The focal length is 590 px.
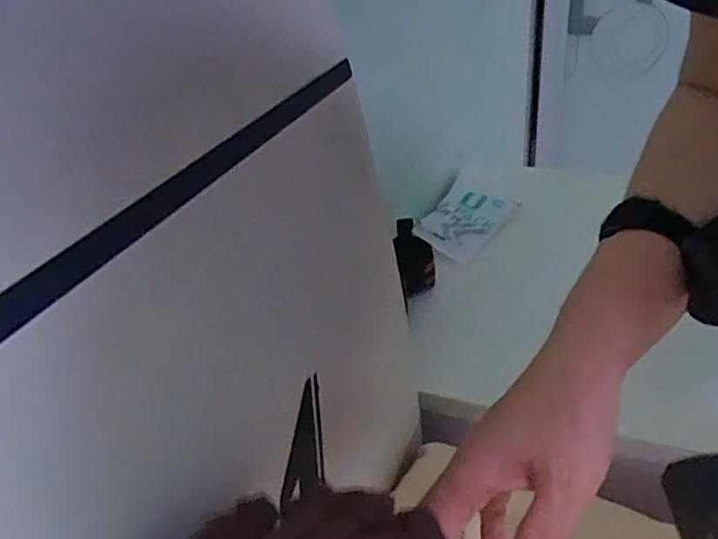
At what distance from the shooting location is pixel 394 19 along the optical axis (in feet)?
2.88

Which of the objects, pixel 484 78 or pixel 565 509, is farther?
pixel 484 78

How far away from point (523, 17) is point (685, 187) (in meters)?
1.14

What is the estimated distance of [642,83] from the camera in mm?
1322

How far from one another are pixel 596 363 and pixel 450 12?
931 millimetres

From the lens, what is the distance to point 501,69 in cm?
135.5

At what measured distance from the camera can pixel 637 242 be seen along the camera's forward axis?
0.991ft

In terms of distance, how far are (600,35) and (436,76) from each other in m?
0.47

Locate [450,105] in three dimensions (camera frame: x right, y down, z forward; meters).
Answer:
(0.195, -0.347, 1.245)

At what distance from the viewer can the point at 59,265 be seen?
0.604ft

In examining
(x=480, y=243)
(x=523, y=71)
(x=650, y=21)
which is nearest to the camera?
(x=480, y=243)

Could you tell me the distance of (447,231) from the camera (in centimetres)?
74.3

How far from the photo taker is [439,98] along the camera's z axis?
1.19 meters

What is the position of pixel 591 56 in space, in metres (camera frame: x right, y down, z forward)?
(0.532, -0.488, 1.344)

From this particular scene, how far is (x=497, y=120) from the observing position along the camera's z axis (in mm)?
1457

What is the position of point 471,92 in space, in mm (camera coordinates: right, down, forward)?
(250, -393, 1301)

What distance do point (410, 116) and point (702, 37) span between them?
791 mm

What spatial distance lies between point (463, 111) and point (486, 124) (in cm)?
13.5

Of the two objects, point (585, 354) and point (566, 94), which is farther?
point (566, 94)

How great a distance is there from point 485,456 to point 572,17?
1.40 meters

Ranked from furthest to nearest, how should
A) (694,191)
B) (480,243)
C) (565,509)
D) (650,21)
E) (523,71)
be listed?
(523,71), (650,21), (480,243), (694,191), (565,509)

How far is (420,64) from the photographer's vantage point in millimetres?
1056

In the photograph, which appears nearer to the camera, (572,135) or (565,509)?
(565,509)
